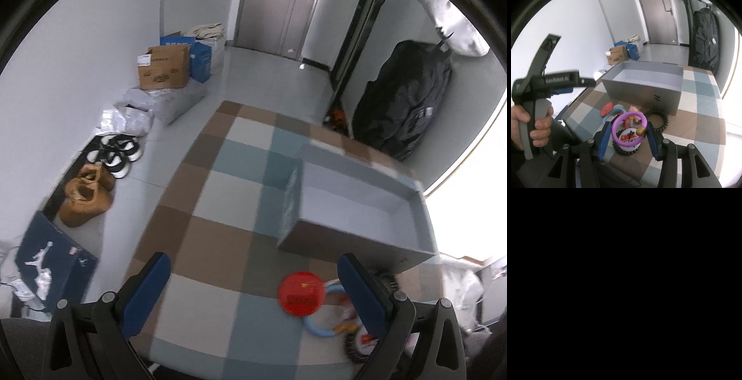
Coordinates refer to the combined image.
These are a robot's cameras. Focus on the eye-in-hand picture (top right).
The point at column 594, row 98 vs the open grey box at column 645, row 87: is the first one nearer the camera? No.
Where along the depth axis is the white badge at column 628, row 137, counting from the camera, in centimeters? 14.1
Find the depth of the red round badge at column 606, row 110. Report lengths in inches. 7.8
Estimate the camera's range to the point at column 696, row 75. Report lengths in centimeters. 22.9
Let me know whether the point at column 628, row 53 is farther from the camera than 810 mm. Yes.
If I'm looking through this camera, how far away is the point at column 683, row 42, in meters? 1.614
